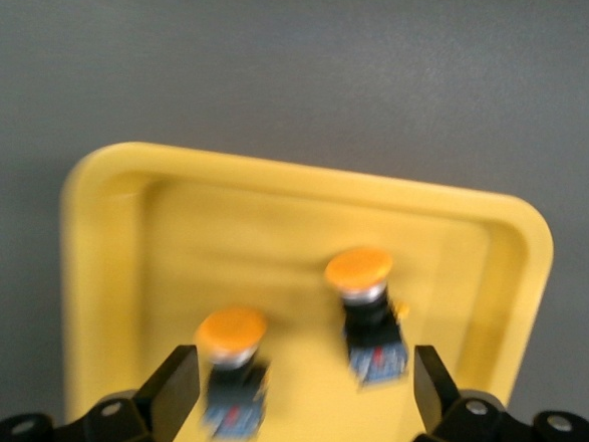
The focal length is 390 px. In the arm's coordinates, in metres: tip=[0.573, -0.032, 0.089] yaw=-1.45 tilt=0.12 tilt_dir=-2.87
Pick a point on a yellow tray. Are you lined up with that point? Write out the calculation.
Yellow tray: pixel (177, 234)
Where the gripper would land: (303, 285)
Offset right in the image ≈ -0.075 m
Offset up in the image ≈ 0.035 m
Image right, in the arm's axes = (cos(yaw), sin(yaw)) = (cos(-1.45), sin(-1.45)) = (0.121, -0.993)
Image up, in the arm's axes = (-sin(yaw), cos(yaw)) = (0.993, 0.121)
Move = offset right * image right + offset up * image up = -0.075 * (0.121, -0.993) + 0.035 * (0.993, 0.121) = (0.026, 0.079) m
Goal = tip + move = (0.573, -0.032) + (0.026, 0.079) = (0.599, 0.047) m
Length of the move = sqrt(0.026^2 + 0.079^2) = 0.083 m
Lined up (within 0.02 m)? 0.083 >= 0.02, so no
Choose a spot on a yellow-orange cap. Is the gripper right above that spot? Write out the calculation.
Yellow-orange cap: pixel (357, 269)
Where the gripper would land: (303, 285)
Offset right in the image ≈ 0.032 m
Offset up in the image ≈ 0.018 m
Image right, in the arm's axes = (cos(yaw), sin(yaw)) = (cos(-1.45), sin(-1.45)) = (0.121, -0.993)
Image up, in the arm's axes = (-sin(yaw), cos(yaw)) = (0.993, 0.121)
Move = offset right * image right + offset up * image up = 0.032 * (0.121, -0.993) + 0.018 * (0.993, 0.121) = (0.022, -0.030) m
Goal = tip + move = (0.573, -0.032) + (0.022, -0.030) = (0.595, -0.062) m
Length of the move = sqrt(0.022^2 + (-0.030)^2) = 0.037 m
Lined up (within 0.02 m)? 0.037 >= 0.02, so no
